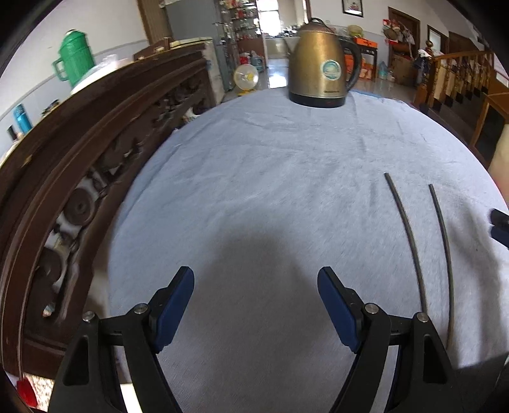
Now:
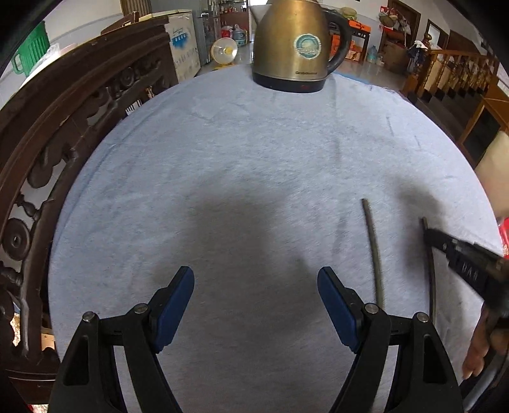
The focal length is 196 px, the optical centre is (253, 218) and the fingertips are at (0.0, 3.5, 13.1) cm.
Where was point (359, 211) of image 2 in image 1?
[384, 182]
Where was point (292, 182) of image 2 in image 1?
[335, 163]
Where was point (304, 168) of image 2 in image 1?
[341, 156]
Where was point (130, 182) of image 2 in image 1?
[205, 167]
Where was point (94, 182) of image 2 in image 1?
[166, 168]
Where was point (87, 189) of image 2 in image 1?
[160, 173]
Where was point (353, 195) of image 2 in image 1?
[378, 171]
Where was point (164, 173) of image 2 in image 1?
[238, 160]
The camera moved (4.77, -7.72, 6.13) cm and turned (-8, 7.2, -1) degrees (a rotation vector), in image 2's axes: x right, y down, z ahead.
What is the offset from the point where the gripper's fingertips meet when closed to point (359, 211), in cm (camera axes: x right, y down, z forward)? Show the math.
Same point in image 1: (384, 182)
Lens distortion: too large to triangulate
Depth by eye ≈ 18.2 cm
Right of the camera ≈ 10.9 cm
Down from the camera ≈ -0.7 cm
From the fingertips = (right, down, depth) − fingertips = (10.9, -0.7, 18.2) − (0.0, 3.5, 13.1) = (10.9, -4.2, 5.1) cm
Between the fingers? no
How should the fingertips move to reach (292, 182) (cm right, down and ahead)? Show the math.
Same point in image 1: (335, 163)
Lens distortion: too large to triangulate
Depth by eye ≈ 19.9 cm
Right of the camera = (x − centre x) × depth ÷ focal length = (292 − 253) × 19.9 ÷ 196 = 4.0 cm
Down from the camera = (y − centre y) × depth ÷ focal length = (182 − 218) × 19.9 ÷ 196 = -3.7 cm
From the fingertips = (right, down, depth) − fingertips = (4.0, -3.7, 19.9) − (0.0, 3.5, 13.1) = (4.0, -7.2, 6.8) cm
Between the fingers? no
